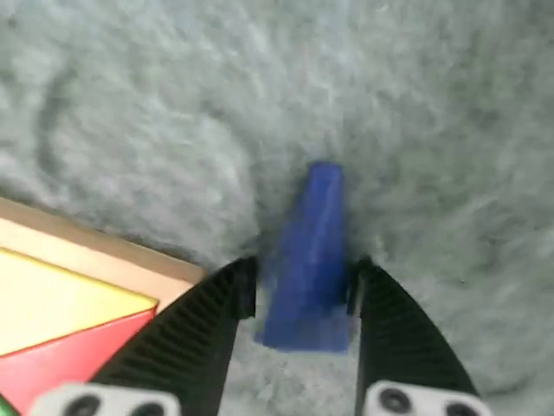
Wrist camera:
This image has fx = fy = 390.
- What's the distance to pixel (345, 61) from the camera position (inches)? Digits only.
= 3.7
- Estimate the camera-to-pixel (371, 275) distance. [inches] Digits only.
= 4.4
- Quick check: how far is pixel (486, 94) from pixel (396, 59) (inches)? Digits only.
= 0.9
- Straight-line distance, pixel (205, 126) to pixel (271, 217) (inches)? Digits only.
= 1.2
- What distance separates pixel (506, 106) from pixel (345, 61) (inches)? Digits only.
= 1.6
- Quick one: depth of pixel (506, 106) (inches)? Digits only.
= 3.8
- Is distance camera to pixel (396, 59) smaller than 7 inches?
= Yes.
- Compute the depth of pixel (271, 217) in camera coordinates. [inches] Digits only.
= 4.4
